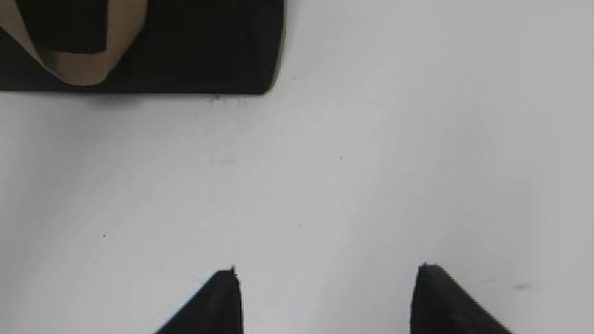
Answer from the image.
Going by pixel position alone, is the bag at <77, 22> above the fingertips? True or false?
true

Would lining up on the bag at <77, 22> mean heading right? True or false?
false

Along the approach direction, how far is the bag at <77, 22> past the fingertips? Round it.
roughly 30 centimetres

